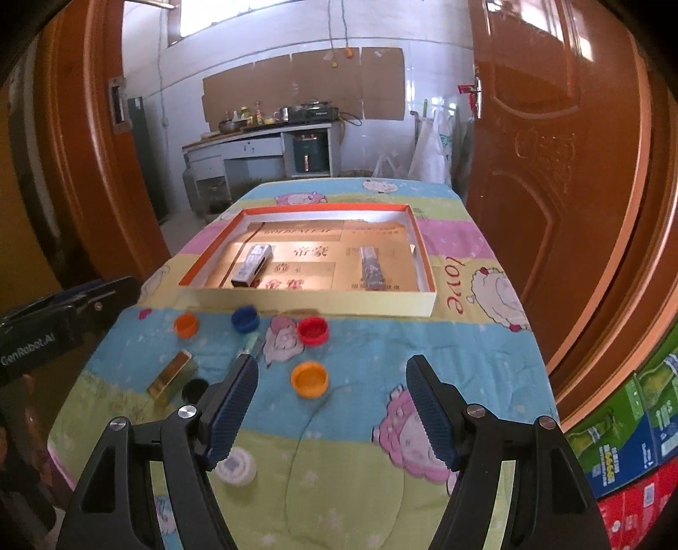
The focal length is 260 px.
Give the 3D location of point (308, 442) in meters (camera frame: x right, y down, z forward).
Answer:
(-0.019, 0.115, 0.172)

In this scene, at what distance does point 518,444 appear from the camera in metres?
0.055

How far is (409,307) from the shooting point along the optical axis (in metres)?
0.256

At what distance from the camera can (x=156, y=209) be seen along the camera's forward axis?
231.0cm

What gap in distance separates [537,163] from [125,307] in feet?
2.671

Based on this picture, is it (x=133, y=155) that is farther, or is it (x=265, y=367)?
(x=133, y=155)

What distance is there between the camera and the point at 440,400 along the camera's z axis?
0.078 meters

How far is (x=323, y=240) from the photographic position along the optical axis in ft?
1.259

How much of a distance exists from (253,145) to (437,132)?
1.208m

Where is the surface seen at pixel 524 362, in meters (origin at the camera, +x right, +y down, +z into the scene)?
(0.190, 0.073, 0.203)

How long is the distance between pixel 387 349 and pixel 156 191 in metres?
3.059

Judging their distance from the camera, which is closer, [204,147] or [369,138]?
[204,147]

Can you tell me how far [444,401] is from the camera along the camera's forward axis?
0.078m

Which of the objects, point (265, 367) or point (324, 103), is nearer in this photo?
point (265, 367)

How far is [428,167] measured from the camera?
1307mm

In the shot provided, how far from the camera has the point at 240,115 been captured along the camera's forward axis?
1.843m

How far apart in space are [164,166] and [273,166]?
4.789ft

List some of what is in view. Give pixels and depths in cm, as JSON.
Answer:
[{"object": "white patterned stick box", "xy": [251, 271], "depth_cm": 32.3}, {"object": "colourful cartoon cloth", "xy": [462, 353], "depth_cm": 22.3}, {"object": "gold box", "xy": [174, 377], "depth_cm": 20.2}, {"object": "shallow orange-rimmed box", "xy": [322, 303], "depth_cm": 26.7}]
